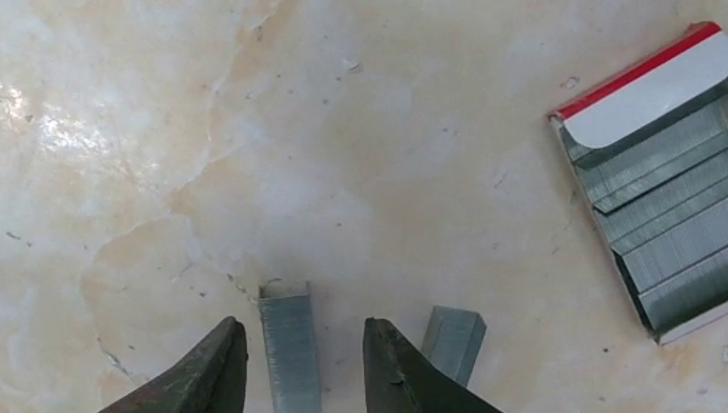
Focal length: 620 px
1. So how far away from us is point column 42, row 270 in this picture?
14.7 cm.
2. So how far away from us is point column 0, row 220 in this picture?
14.2 cm.
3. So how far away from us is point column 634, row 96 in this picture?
13.9 cm.
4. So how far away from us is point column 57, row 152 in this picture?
13.9 cm.
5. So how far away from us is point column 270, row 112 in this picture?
14.2 cm.
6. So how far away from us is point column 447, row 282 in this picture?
16.2 cm.
